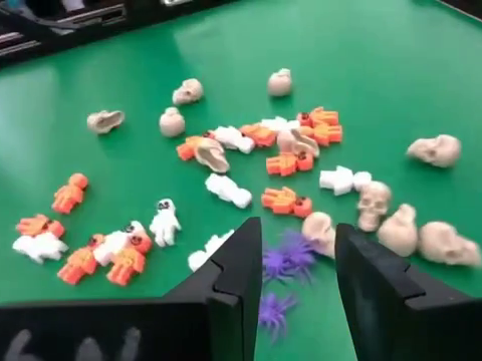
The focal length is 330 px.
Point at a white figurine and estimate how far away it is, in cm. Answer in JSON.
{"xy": [164, 225], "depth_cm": 22.4}
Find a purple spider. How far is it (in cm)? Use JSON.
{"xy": [271, 319], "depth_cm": 18.5}
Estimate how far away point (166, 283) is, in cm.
20.7
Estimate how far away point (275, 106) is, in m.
0.31
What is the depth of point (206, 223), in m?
0.23
